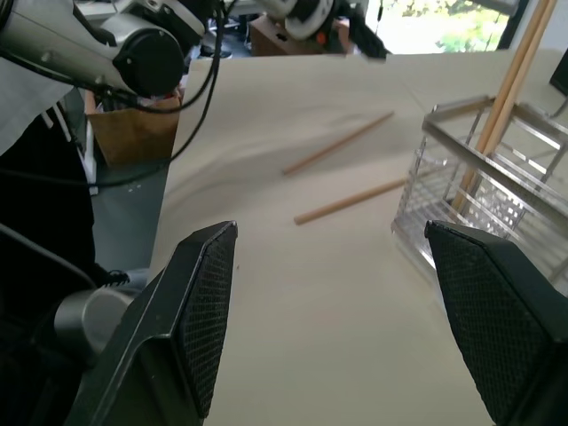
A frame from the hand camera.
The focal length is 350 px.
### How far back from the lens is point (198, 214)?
approx. 38.0 cm

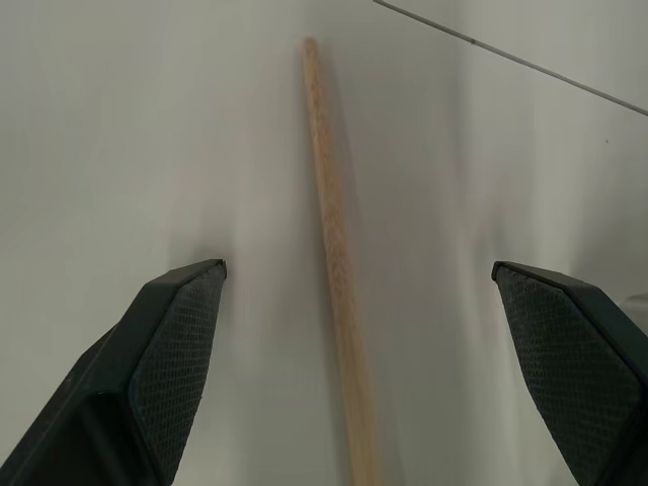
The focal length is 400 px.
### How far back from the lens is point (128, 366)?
approx. 5.8 cm

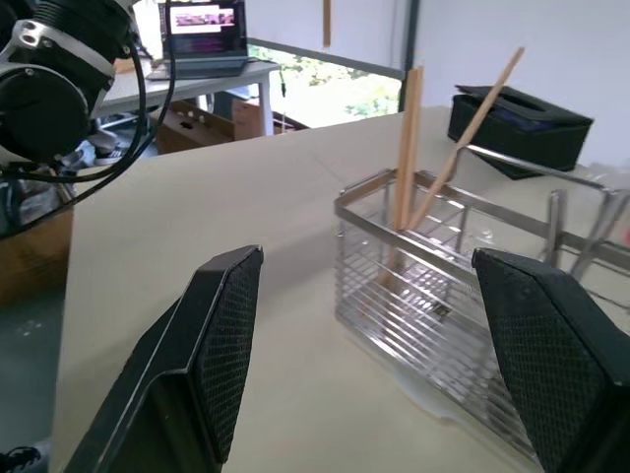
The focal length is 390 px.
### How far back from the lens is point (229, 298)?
approx. 7.4 cm

